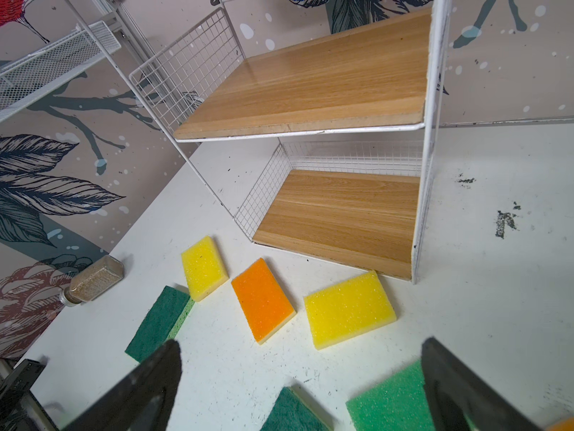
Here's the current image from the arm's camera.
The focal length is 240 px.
What is the depth value of the light green sponge at pixel <387, 405>? Tell me briefly. The light green sponge at pixel <387, 405> is at a depth of 0.26 metres.
Is the distance from the camera to the table at pixel <517, 261> greater than the distance to point <560, 152>? no
Range to point <460, 409>? Tell me briefly. Relative to the camera, point <460, 409> sits at a depth of 0.07 metres.
Point <144, 208> is less than 2 metres from camera, true? yes
